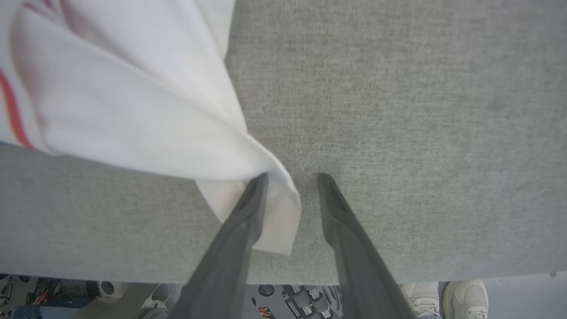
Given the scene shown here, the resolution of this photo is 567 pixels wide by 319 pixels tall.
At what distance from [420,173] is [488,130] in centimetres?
3.2

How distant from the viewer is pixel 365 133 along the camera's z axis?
90mm

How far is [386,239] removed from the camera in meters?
0.103

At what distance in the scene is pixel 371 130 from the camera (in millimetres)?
90

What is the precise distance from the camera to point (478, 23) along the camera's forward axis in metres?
0.079

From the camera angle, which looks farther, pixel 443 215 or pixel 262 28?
pixel 443 215

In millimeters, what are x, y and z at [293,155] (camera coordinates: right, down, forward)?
(4, -1, 93)

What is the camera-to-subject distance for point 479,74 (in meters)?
0.083

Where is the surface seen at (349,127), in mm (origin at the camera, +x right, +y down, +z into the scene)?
(27, -12, 89)

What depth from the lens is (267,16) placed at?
7.8cm

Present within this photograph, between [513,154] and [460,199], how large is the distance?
0.096ft

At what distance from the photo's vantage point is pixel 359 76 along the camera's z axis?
84mm

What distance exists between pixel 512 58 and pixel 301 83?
0.084 metres

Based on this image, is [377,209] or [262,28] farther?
[377,209]

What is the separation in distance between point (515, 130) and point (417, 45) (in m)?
0.057

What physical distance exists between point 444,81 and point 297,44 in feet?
0.193

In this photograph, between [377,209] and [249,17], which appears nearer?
[249,17]

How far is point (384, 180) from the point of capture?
0.313 ft

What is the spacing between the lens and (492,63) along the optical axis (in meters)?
0.082

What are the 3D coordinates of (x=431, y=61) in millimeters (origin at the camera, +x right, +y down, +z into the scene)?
(56, -37, 82)

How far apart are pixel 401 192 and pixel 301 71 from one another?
0.068m
